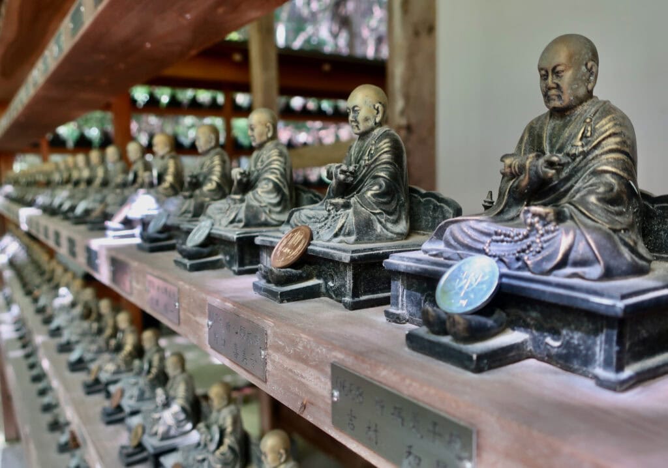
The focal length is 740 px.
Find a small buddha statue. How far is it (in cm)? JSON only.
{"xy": [562, 184], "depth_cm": 25.3}
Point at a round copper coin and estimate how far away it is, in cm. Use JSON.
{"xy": [291, 247], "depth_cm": 31.3}
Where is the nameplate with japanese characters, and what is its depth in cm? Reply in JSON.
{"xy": [398, 424], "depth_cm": 22.0}
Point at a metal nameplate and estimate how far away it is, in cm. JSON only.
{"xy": [238, 339], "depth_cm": 29.8}
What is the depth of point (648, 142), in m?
0.355
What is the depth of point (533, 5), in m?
0.391
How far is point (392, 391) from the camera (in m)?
0.222
